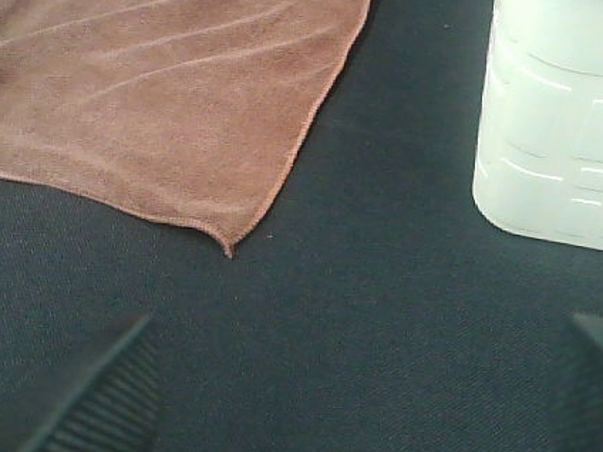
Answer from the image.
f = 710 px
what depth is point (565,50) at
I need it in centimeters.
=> 31.7
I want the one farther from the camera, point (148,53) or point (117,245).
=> point (148,53)
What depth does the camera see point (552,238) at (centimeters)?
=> 42.5
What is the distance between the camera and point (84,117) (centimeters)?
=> 49.5
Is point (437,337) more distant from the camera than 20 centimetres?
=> yes
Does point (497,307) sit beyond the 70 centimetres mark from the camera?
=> no
